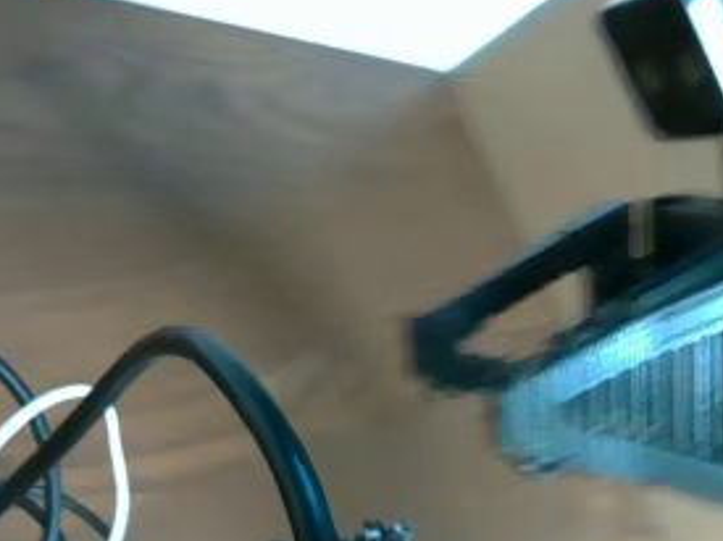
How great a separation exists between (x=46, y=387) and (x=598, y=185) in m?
0.693

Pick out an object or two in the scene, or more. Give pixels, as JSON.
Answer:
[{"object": "black cable", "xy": [243, 405]}]

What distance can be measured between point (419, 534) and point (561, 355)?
1.558 feet

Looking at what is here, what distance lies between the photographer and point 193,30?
0.693m

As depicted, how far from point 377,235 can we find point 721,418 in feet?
1.925

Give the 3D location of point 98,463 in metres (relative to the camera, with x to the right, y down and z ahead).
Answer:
(-0.138, 0.102, 0.443)

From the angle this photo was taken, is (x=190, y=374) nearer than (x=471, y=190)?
Yes

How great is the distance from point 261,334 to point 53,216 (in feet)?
0.539

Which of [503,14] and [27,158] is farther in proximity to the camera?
[503,14]

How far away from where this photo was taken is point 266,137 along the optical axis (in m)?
0.703

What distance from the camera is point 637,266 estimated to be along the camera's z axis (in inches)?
9.61

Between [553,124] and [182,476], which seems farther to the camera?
[553,124]

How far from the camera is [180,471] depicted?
0.482 meters

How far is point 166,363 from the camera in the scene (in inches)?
20.16

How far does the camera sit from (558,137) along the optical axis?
38.61 inches

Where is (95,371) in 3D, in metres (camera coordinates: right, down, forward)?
(-0.147, 0.056, 0.469)

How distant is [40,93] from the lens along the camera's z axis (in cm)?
53.1

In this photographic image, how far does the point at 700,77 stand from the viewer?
0.685ft
